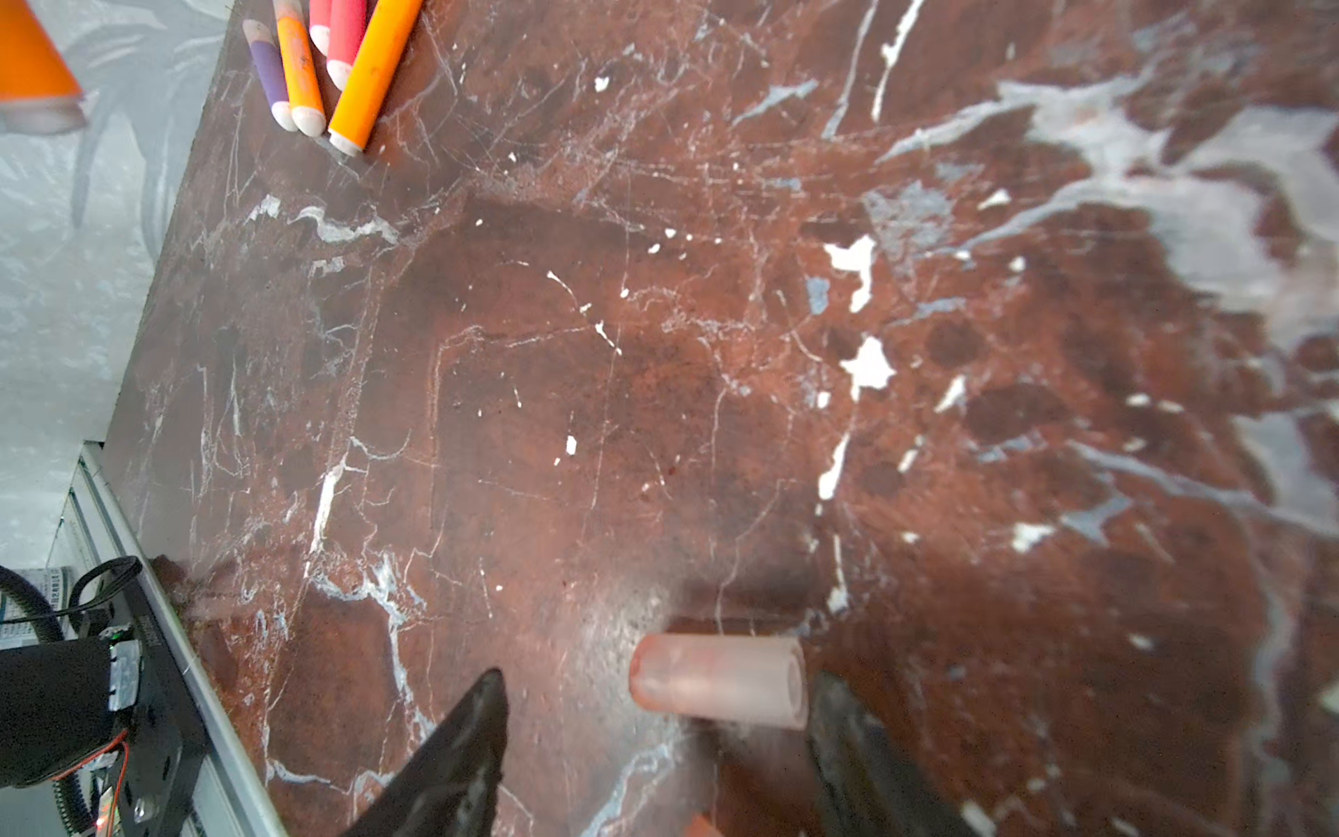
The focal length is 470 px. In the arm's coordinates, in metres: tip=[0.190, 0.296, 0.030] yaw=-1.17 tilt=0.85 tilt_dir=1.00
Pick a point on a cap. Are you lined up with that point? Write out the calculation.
Cap: at (717, 681)
Going straight down, the gripper lands at: (672, 678)
Error right in the image: about 0.010 m
Error up in the image: about 0.001 m
Image right, in the arm's axes = (cos(yaw), sin(yaw)) = (cos(-1.17), sin(-1.17)) = (0.390, -0.921)
Image up, in the arm's axes = (-sin(yaw), cos(yaw)) = (0.921, 0.390)
Move = error right * image right + error up * image up = 0.010 * (0.390, -0.921) + 0.001 * (0.921, 0.390) = (0.005, -0.009) m
New position = tip + move = (0.190, 0.296) + (0.005, -0.009) = (0.195, 0.287) m
Length of the move = sqrt(0.005^2 + (-0.009)^2) = 0.010 m
Lined up (within 0.02 m)? 0.010 < 0.02, so yes
